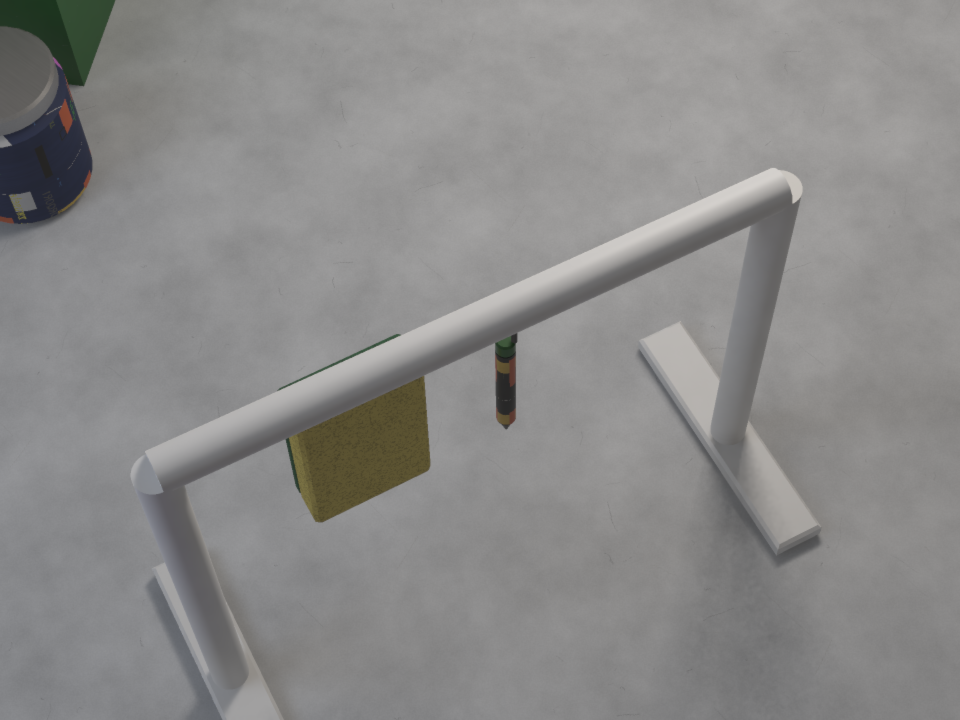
What's the extra depth of the spot at pixel (652, 99) beyond the sponge @ (361, 449)? -> ~35.4 centimeters
Is the gap between the camera and the pen @ (505, 381) smaller than 37 centimeters? True or false? -> False
Find the depth of the spot at pixel (126, 45). -> ~125.6 centimeters
